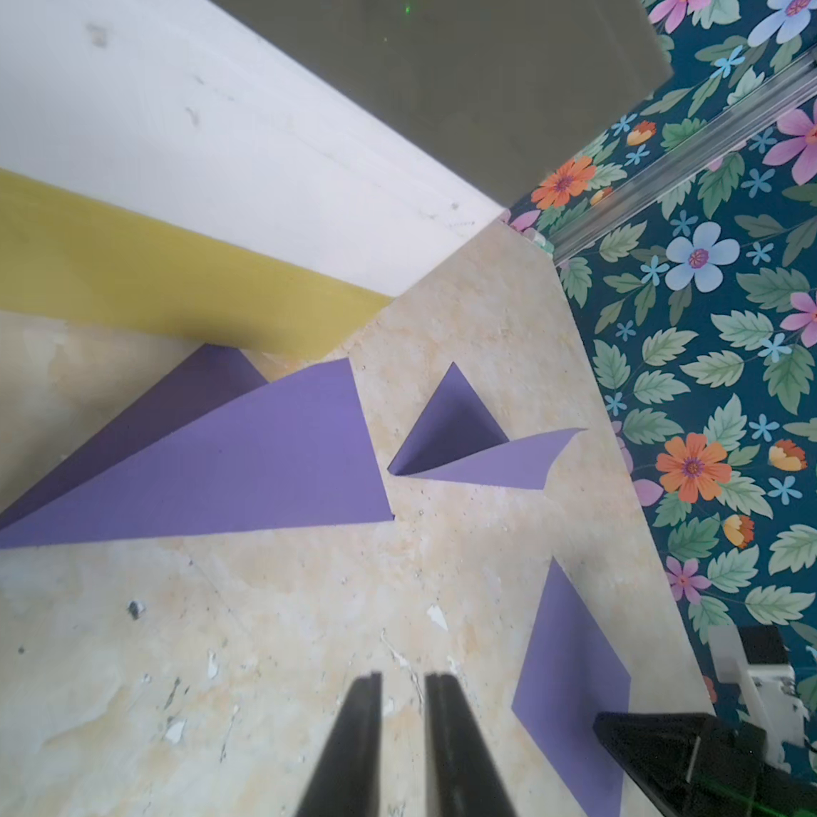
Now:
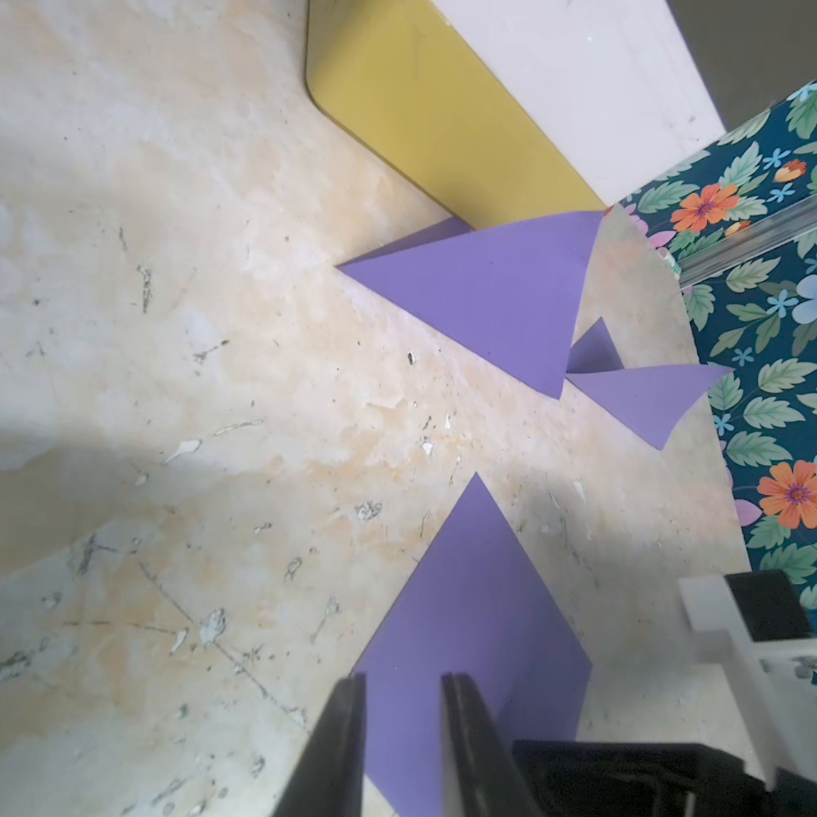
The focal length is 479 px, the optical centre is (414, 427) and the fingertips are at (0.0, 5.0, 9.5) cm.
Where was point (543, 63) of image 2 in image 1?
[209, 189]
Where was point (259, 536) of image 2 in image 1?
out of view
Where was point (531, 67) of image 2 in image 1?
[195, 197]
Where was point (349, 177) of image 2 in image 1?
out of view
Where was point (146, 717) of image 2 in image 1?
out of view
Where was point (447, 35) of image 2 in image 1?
[39, 191]
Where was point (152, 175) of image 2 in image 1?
out of view
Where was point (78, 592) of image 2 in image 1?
out of view
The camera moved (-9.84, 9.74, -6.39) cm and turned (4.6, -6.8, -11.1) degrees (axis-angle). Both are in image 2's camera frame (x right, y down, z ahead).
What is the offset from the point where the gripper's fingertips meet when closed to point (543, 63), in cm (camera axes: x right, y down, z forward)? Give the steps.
Same point in image 1: (209, 189)
Lens distortion: small
Corrected for the turn = (209, 189) rotated by (-4.6, 6.8, 11.1) degrees = (321, 216)
Disparity in x = 321 - 543 = -222 px
Pixels from centre = 321 - 414 = -93 px
Depth = (focal length * move right - pixels from centre * move ahead) / disparity = (479 * (-9.84) - (-93) * (-6.39)) / (-222) = (-4713.36 - 594.27) / (-222) = -5307.63 / (-222) = 23.9 cm
Right of the camera ≈ 6.5 cm
Down from the camera ≈ -17.1 cm
From the fingertips = (right, down, depth) - fingertips = (6.5, -17.1, 23.9) - (0.0, 5.0, 9.5) = (6.5, -22.1, 14.4) cm
Would the fingertips close on that exact spot? no
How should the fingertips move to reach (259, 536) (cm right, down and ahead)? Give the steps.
Same point in image 1: out of view, so can't triangulate
Estimated depth ≈ 17.4 cm
Right of the camera ≈ -5.6 cm
Down from the camera ≈ 3.7 cm
From the fingertips = (right, down, depth) - fingertips = (-5.6, 3.7, 17.4) - (0.0, 5.0, 9.5) = (-5.6, -1.3, 7.9) cm
Would the fingertips close on that exact spot? no
